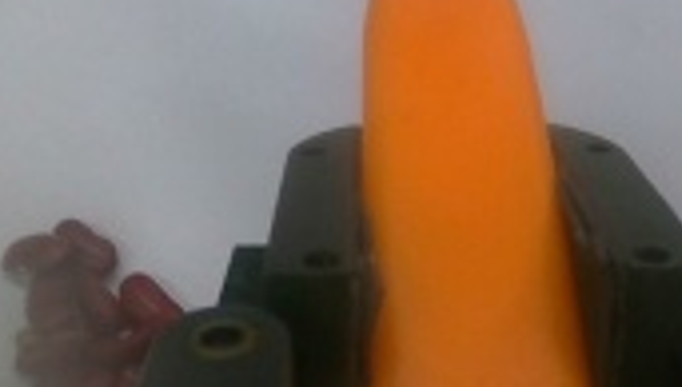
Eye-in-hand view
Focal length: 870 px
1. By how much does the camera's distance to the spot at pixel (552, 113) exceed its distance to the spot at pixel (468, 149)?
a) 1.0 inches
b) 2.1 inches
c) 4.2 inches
c)
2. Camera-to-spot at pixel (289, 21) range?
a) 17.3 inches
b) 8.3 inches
b)
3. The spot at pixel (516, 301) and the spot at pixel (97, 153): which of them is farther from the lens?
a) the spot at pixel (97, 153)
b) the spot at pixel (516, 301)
a)
